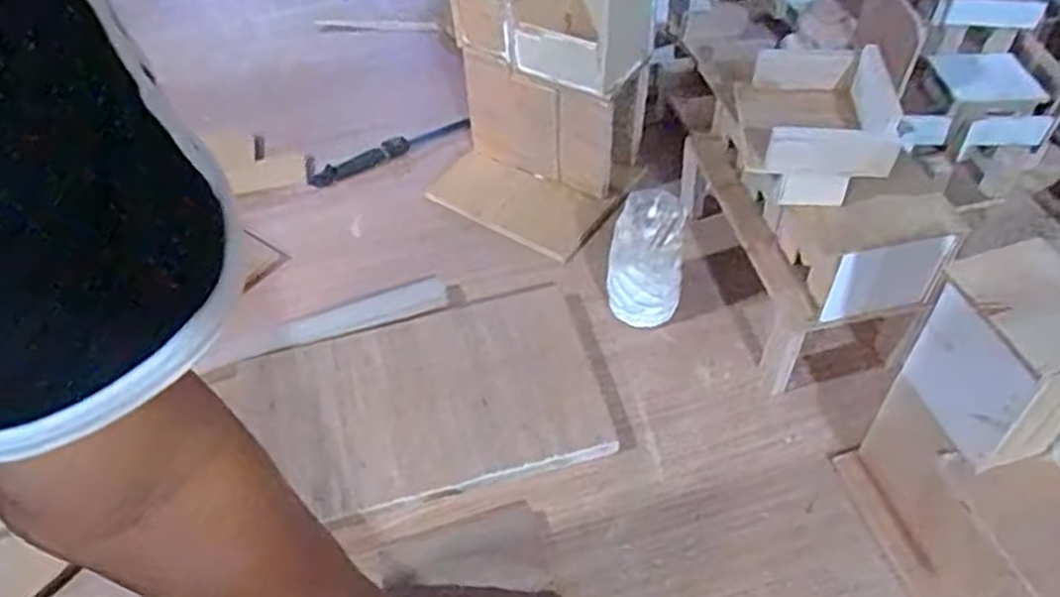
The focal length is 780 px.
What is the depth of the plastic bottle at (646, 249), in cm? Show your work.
Edge pixels: (652, 188), (643, 328)
True span: about 12.4 cm
Apparent span = sqrt((652 - 643)^2 + (328 - 188)^2) = 140 px
Distance from the camera = focal length * true span / apparent span = 780 * 12.4 / 140 = 69.1 cm
